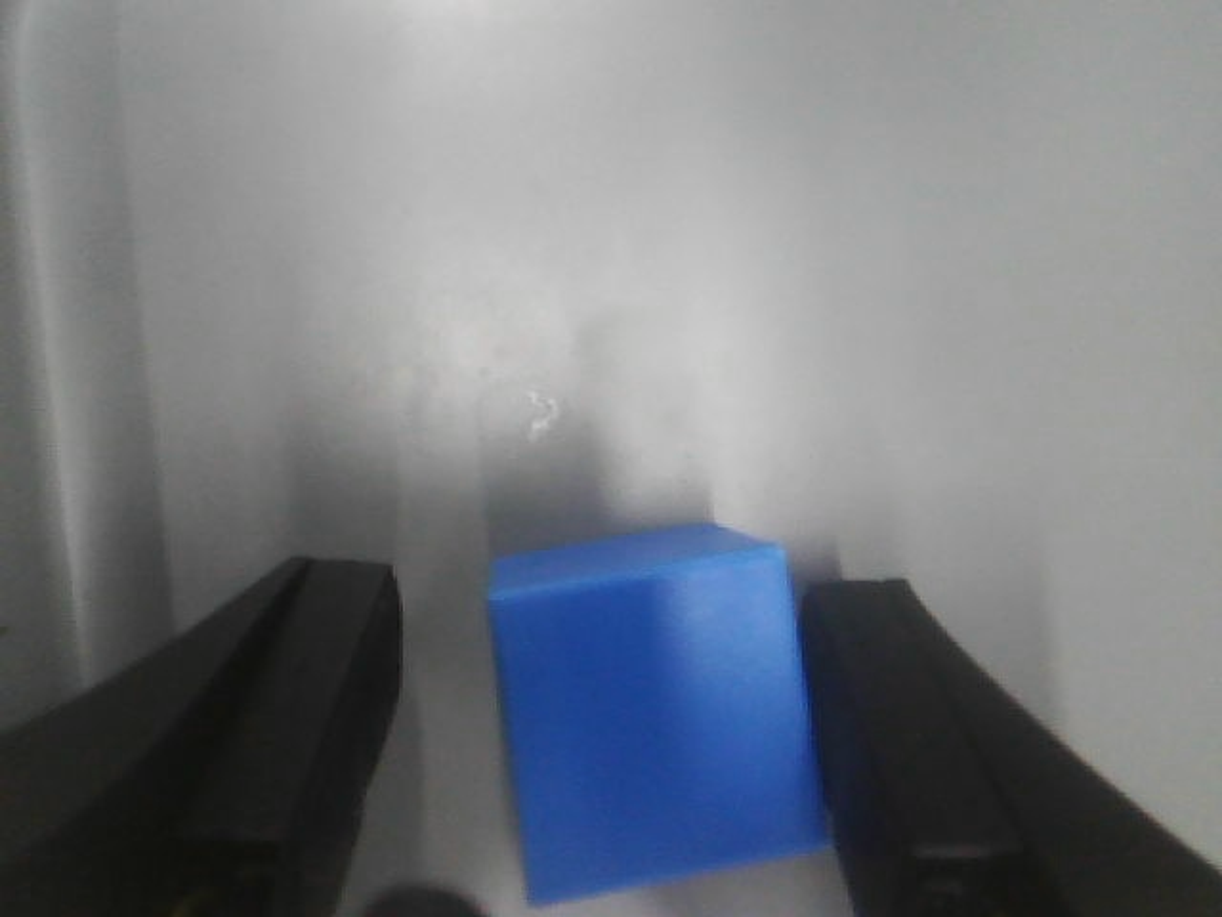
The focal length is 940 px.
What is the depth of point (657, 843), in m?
0.106
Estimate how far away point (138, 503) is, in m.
0.135
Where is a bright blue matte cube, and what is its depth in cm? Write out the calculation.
Location: (652, 658)
Edges: (507, 731), (803, 686)
Apparent size = √((803 − 507)² + (731 − 686)²) = 299 px
Actual size ≈ 3.4 cm
Depth = focal length × actual size ÷ apparent size = 940 × 3.4 ÷ 299 = 10.7 cm
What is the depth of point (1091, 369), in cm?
15.2
